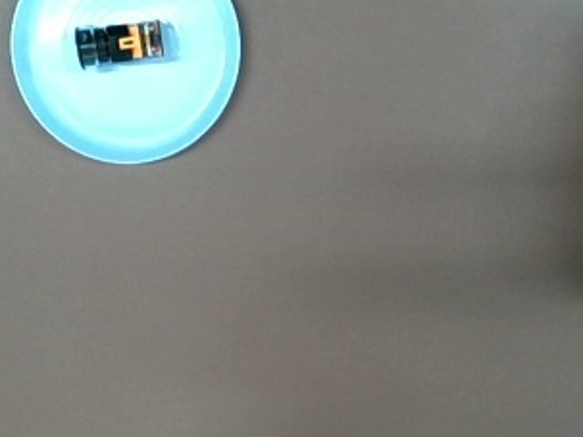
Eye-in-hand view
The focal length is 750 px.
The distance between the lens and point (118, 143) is 61 centimeters.
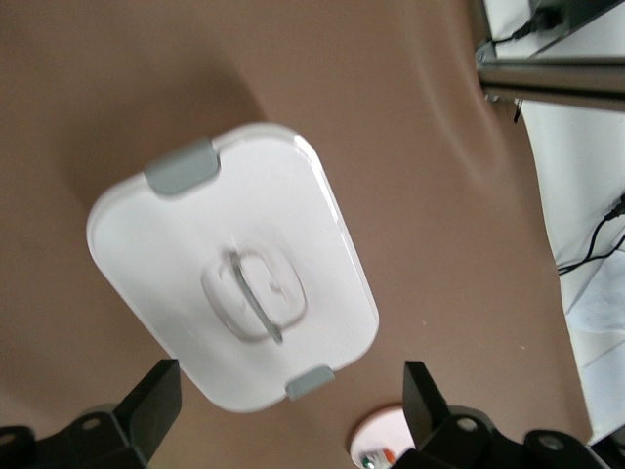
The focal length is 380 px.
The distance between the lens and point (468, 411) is 13 centimeters.
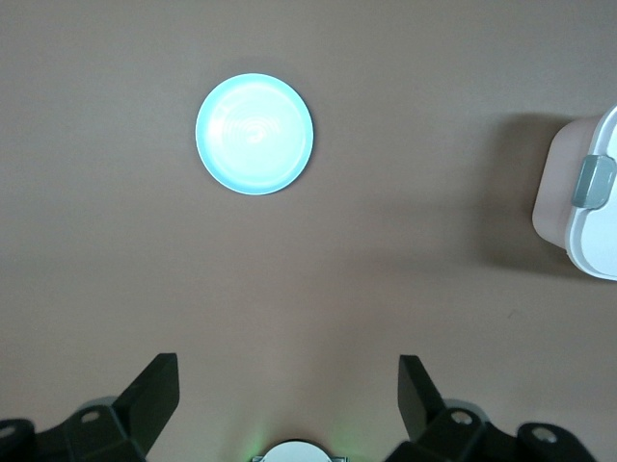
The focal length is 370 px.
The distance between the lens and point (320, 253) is 64 centimeters.
